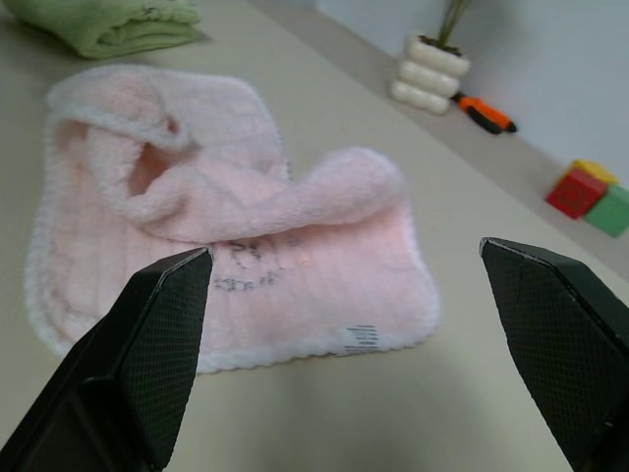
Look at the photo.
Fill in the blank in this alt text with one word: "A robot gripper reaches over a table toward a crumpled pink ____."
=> Towel
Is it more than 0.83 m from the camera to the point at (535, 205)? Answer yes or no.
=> no
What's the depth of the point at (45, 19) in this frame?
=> ~0.351 m
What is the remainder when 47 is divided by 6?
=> The remainder is 5.
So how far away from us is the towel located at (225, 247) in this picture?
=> ~0.227 m
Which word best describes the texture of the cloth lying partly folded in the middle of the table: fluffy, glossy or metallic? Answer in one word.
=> Fluffy
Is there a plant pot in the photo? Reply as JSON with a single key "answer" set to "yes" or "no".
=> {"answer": "yes"}
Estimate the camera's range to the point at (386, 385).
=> ~0.198 m
